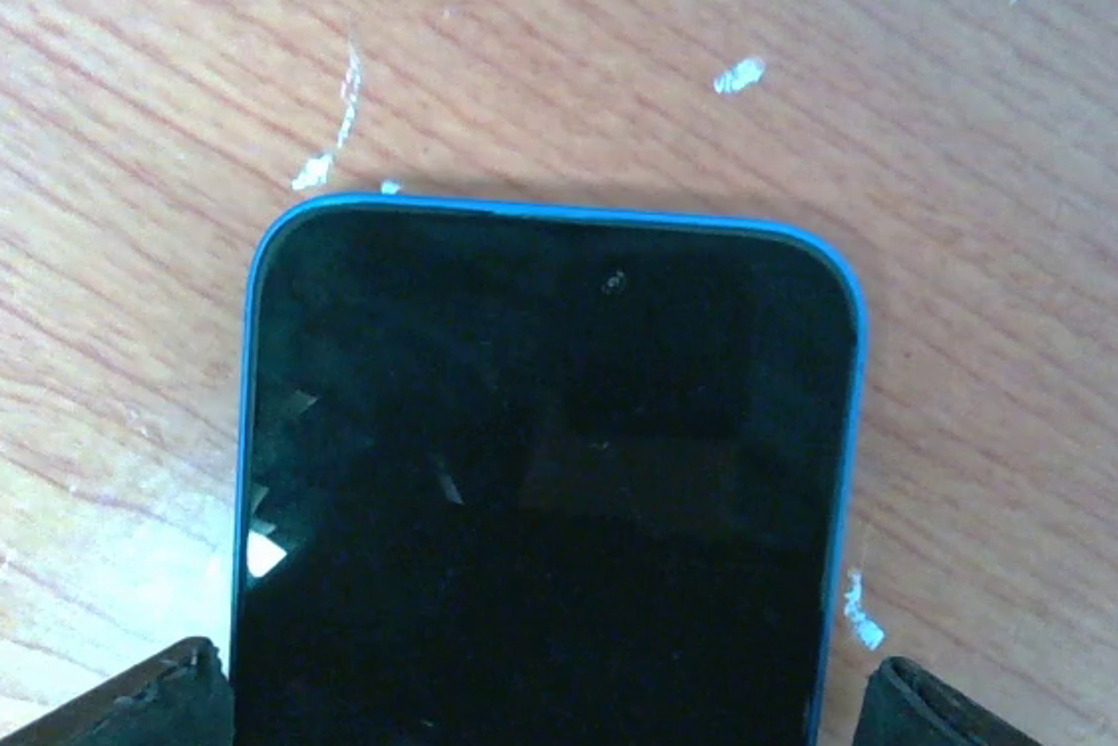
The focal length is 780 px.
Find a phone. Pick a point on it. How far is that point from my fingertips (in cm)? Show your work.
Where the fingertips would meet: pixel (550, 679), depth ≈ 9.6 cm
Phone: pixel (546, 448), depth ≈ 9.1 cm
Ahead = object depth − fingertip depth = 9.1 − 9.6 = -0.5 cm
Right of the fingertips ≈ -0.1 cm
Down from the fingertips ≈ -2.9 cm
Distance = √(ahead² + right² + down²) = √((-0.5)² + (-0.1)² + (-2.9)²) = 2.9 cm
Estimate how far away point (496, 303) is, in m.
0.088
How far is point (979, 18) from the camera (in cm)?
9.2
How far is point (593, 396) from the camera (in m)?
0.090
